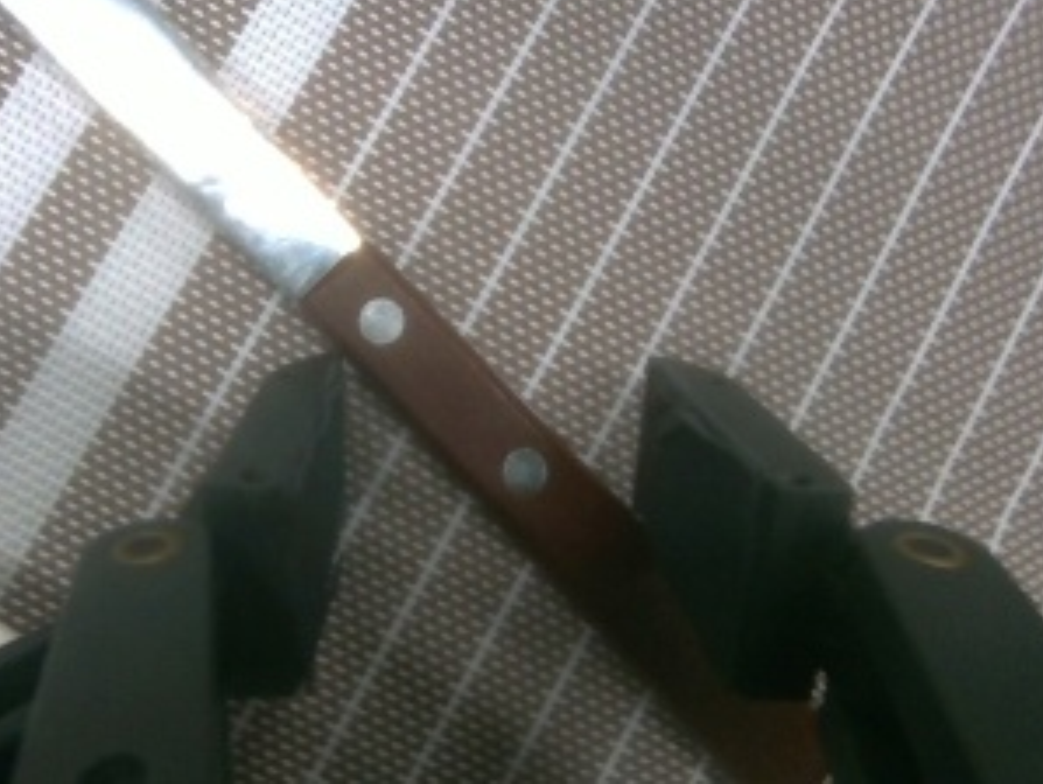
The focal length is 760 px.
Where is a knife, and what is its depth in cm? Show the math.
Location: (96, 22)
Endpoints: (368, 374), (434, 311)
Size in the image = sqrt((434 - 368)^2 + (374 - 311)^2) = 91 px
Physical size: about 1.3 cm
Distance = focal length * physical size / size in the image = 760 * 1.3 / 91 = 10.9 cm
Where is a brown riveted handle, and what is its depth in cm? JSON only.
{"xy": [572, 526], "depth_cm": 10.2}
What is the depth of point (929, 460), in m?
0.121
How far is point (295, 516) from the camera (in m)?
0.069
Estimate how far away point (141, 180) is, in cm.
10.9
